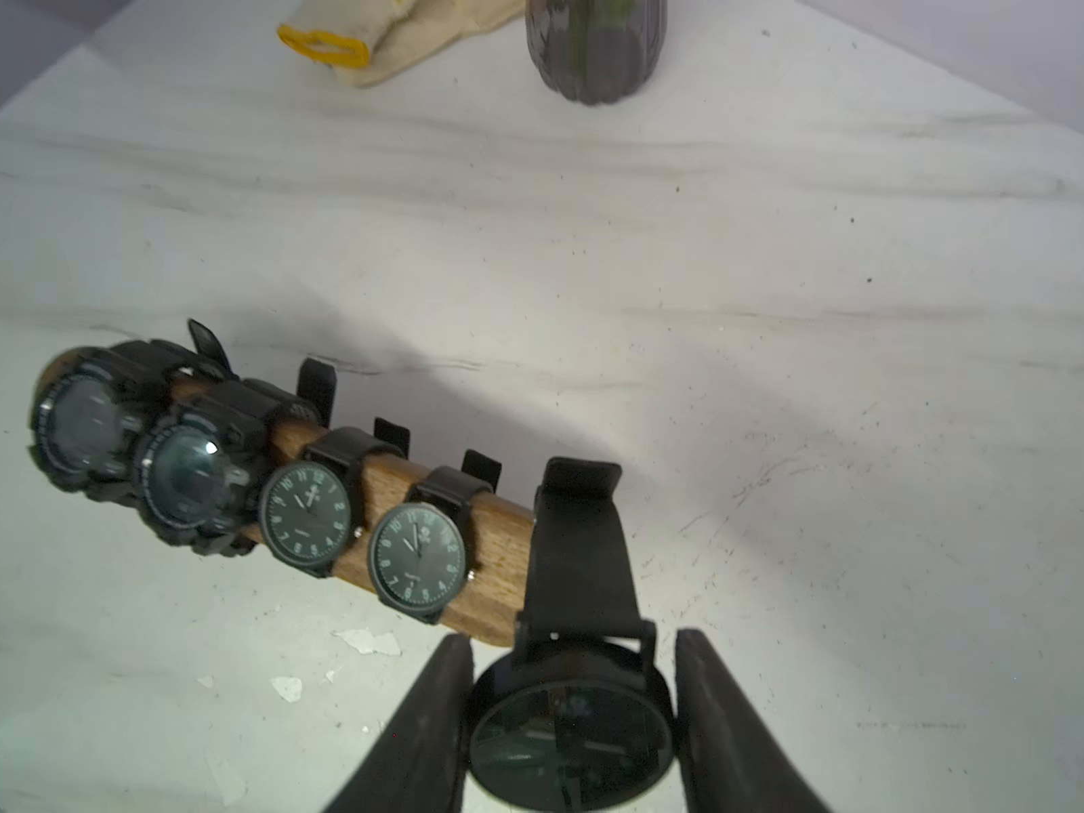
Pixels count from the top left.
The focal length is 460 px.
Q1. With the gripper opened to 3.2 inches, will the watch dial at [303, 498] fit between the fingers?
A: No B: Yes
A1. B

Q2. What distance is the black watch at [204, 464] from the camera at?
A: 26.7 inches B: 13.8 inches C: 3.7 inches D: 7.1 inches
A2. D

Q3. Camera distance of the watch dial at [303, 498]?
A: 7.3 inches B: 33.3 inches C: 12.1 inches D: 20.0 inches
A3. A

